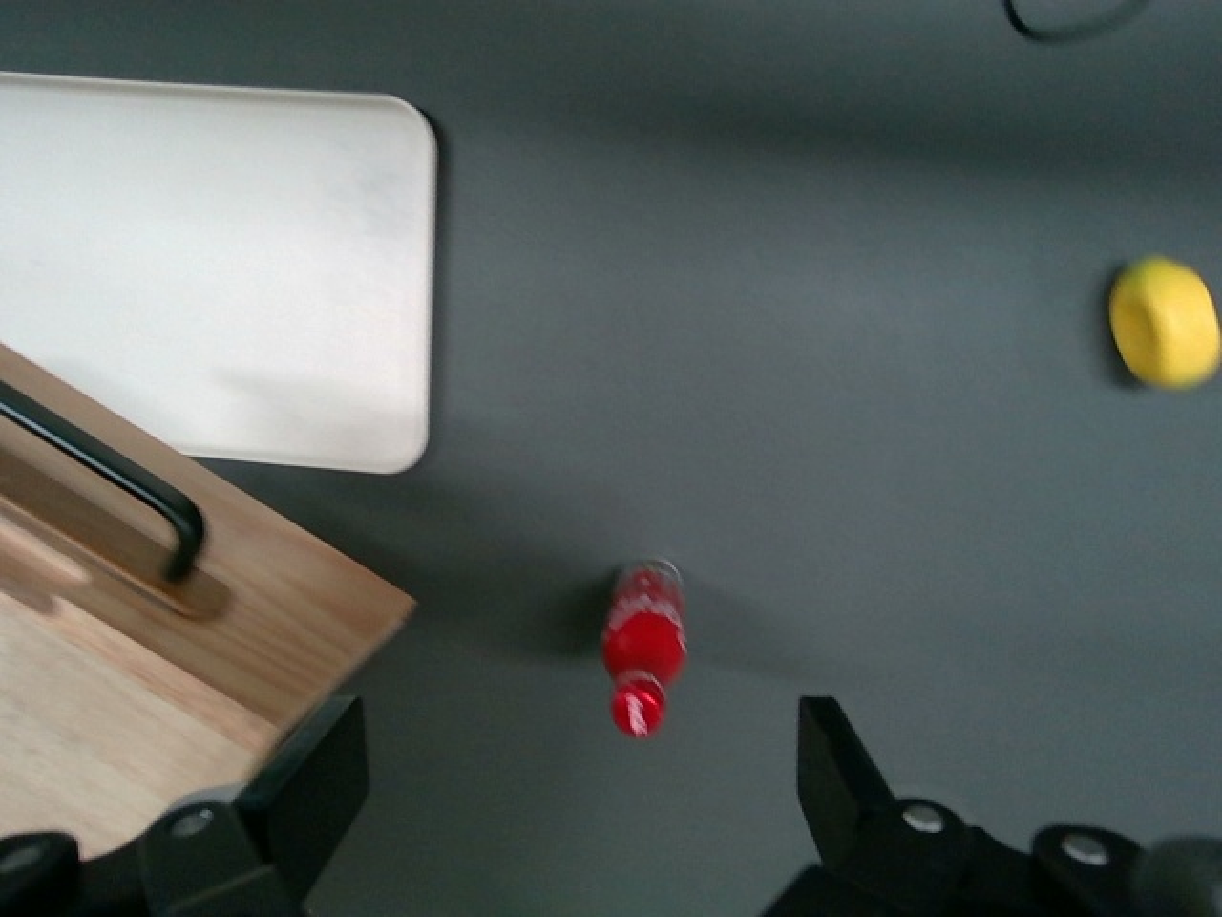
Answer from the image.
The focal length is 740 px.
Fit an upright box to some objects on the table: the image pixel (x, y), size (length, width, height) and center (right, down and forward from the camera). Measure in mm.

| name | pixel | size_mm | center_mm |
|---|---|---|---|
| red bottle | [644, 648] | [50, 39, 191] | [22, 109, 482] |

